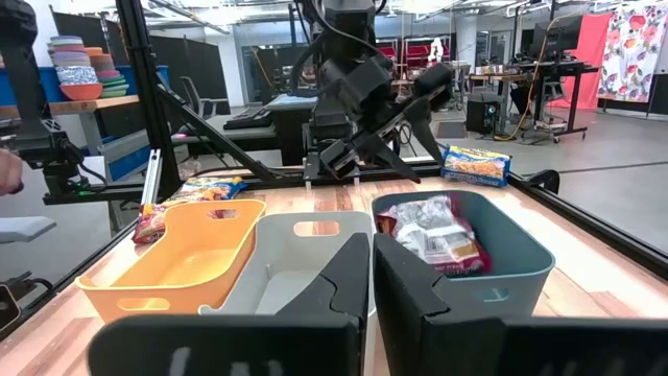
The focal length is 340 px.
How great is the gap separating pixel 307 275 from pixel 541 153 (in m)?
4.407

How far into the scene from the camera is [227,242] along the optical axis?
0.488 meters

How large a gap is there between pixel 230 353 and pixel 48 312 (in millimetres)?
496

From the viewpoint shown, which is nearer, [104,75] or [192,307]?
[192,307]

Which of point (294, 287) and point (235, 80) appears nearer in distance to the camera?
point (294, 287)

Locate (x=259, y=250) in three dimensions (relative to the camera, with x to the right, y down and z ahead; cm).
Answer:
(-9.6, 7.1, 40.4)

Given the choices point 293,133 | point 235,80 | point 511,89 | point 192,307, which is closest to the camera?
point 192,307

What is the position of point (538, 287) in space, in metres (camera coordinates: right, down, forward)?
(0.161, 0.079, 0.277)

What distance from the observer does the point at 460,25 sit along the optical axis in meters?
4.805

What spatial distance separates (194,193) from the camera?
644mm

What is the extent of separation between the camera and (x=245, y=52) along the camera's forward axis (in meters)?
4.208

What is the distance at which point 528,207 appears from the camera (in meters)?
0.591

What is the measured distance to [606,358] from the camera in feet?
0.118

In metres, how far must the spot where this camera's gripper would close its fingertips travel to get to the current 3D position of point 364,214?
0.290

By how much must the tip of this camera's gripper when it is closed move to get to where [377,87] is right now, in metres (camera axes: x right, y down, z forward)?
(0.031, -0.135, 0.277)

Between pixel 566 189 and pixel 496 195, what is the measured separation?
293.3cm

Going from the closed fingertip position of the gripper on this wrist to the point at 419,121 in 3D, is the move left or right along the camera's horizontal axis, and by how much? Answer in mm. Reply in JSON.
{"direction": "right", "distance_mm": 80}

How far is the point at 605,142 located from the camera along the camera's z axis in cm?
433.4

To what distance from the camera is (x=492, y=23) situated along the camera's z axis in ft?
15.571

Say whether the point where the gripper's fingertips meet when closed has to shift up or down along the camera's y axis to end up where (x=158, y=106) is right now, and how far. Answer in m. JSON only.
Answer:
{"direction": "up", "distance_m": 0.189}

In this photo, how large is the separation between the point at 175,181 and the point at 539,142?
193.03 inches

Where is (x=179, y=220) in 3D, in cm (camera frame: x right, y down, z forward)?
(-22.5, 4.3, 47.5)

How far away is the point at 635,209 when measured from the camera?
2.585 metres

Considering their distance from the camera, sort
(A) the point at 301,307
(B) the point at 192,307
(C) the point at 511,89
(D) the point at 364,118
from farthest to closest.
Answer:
(C) the point at 511,89, (D) the point at 364,118, (B) the point at 192,307, (A) the point at 301,307

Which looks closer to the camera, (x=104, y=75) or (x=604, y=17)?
(x=104, y=75)

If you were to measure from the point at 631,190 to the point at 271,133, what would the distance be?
3.252 meters

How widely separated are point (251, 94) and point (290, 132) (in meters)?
3.575
